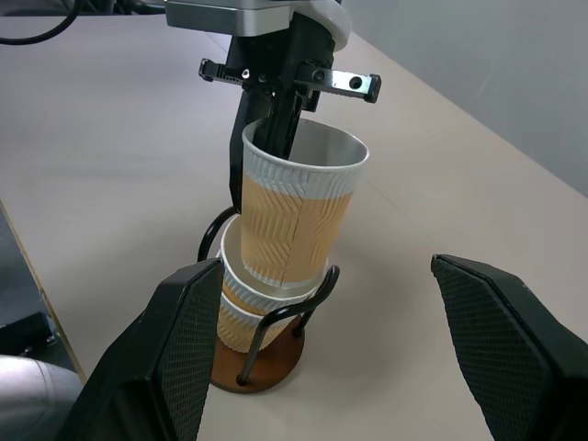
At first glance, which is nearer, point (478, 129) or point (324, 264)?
point (324, 264)

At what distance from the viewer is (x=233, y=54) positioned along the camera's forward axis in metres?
0.200

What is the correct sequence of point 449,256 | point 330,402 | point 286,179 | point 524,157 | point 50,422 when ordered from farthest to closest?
point 524,157
point 50,422
point 330,402
point 286,179
point 449,256

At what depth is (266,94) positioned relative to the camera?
201 mm

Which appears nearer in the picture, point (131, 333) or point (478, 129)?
point (131, 333)

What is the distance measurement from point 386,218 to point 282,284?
25.9 centimetres

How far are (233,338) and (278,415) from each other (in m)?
0.067

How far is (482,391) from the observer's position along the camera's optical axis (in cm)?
7.8

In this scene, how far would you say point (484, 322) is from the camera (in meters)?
0.078

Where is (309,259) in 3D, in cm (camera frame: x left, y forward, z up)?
(-1.2, 21.6, -2.2)

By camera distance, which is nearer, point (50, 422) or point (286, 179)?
point (286, 179)

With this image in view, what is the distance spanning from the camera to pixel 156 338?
6.5cm

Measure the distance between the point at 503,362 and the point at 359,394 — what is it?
0.832 feet

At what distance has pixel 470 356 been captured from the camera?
0.274ft

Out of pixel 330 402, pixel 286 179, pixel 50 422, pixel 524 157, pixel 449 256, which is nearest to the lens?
pixel 449 256

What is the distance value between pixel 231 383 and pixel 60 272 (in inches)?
7.10

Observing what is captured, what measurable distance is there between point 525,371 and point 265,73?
17.8 centimetres

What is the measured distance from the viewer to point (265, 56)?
0.192 meters

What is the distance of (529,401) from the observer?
6.4 centimetres

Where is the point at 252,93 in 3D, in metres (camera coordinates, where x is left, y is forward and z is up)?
(0.021, 0.205, 0.073)

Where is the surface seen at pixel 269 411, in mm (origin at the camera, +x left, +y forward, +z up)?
(15, 273, -143)

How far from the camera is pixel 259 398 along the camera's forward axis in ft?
0.911
